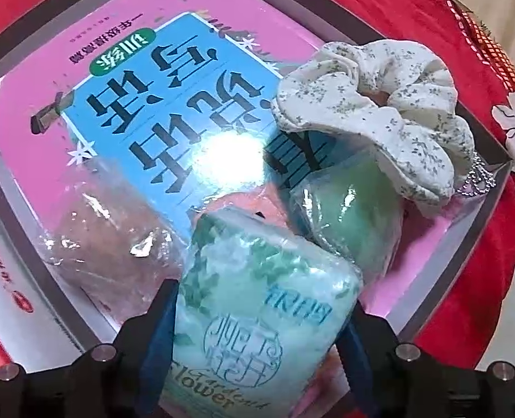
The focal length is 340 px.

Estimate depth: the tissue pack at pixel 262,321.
9.0 centimetres
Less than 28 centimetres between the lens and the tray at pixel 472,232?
yep
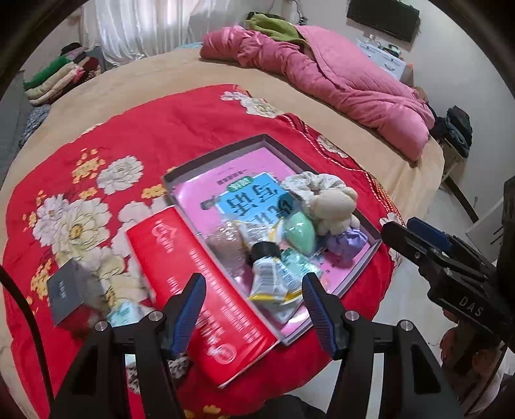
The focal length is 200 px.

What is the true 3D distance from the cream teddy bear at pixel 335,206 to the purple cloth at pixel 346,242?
5.2 centimetres
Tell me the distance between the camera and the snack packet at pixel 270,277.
18.5 centimetres
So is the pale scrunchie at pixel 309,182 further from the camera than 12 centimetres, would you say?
yep
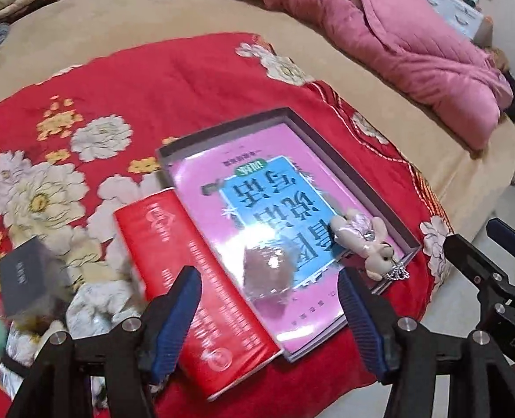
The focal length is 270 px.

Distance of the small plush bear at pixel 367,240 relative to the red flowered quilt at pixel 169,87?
43.2 centimetres
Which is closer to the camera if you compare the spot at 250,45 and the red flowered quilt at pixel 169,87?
the red flowered quilt at pixel 169,87
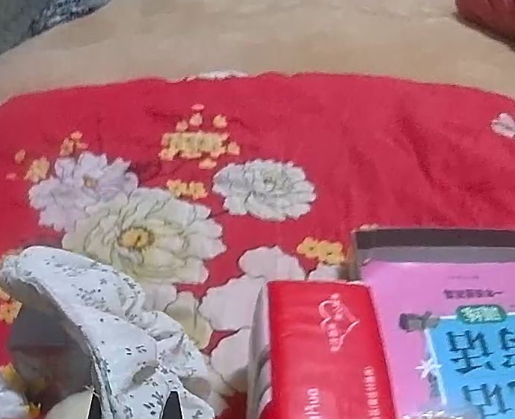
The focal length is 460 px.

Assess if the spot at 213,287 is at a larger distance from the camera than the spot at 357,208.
nope
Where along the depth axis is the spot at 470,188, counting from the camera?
48.3 centimetres
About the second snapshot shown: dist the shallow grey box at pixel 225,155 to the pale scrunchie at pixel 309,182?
16.4 centimetres
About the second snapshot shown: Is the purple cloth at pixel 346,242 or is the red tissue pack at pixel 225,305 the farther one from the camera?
the purple cloth
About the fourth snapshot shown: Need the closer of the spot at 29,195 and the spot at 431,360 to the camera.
the spot at 431,360
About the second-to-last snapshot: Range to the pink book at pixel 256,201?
34.5 centimetres
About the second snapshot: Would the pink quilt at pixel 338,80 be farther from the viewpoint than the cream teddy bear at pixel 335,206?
yep
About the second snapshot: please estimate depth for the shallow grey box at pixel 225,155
34.9 centimetres
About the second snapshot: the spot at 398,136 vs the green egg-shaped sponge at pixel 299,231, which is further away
the spot at 398,136
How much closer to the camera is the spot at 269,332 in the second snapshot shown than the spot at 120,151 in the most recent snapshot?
41.1 centimetres
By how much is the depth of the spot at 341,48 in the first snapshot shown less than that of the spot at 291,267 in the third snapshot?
11.9 centimetres
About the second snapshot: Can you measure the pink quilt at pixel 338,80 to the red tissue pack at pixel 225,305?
75.2 centimetres
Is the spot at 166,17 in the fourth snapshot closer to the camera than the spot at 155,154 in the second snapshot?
nope
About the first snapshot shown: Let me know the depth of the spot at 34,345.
8.8 centimetres
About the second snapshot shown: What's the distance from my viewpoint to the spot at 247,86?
58.9 centimetres
